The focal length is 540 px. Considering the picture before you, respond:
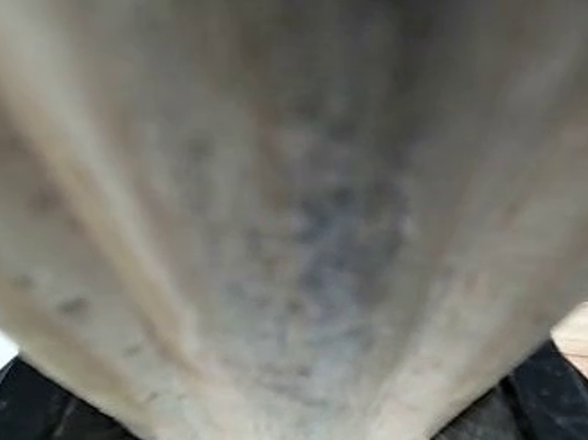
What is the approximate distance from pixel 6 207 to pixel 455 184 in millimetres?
36

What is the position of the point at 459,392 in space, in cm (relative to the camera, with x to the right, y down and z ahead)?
(2.0, 2.1, 6.6)

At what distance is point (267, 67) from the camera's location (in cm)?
3.6

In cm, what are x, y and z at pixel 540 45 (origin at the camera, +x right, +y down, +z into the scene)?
(1.6, -1.1, 3.5)

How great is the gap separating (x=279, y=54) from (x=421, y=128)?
11 mm

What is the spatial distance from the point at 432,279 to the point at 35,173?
0.035 m

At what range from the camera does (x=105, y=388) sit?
0.064 m

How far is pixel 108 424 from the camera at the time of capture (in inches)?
2.69

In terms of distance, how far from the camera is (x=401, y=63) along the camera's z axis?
0.117ft

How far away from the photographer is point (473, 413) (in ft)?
0.221

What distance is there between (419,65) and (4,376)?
2.28 inches

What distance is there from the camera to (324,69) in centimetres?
3.6

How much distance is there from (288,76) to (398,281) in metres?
0.023

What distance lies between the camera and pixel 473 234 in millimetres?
46

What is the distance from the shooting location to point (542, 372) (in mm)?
64

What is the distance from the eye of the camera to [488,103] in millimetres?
38

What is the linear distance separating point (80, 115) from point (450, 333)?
41 mm

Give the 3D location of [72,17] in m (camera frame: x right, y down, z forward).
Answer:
(-0.013, -0.012, 0.034)
